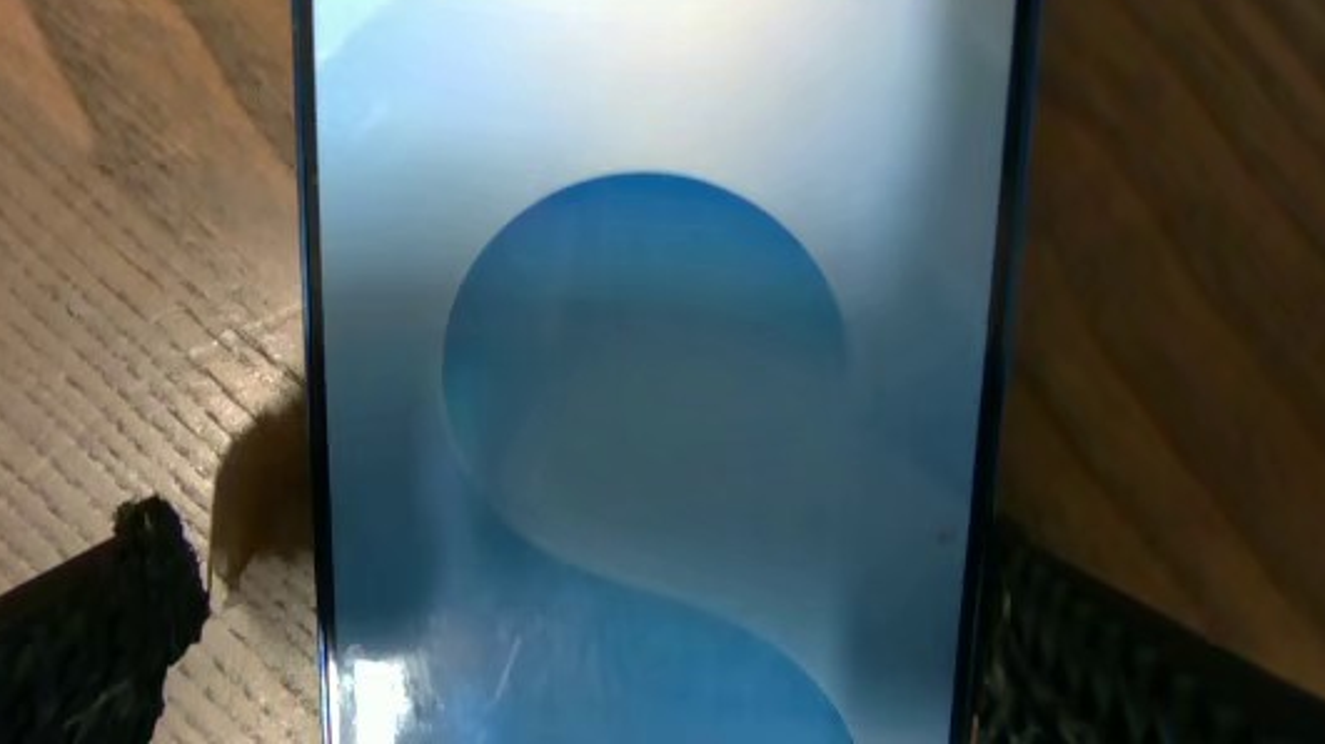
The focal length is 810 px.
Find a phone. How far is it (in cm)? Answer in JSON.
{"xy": [662, 103], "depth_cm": 8.7}
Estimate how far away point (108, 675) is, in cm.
8.5
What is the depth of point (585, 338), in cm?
9.1
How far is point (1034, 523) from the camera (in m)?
0.095
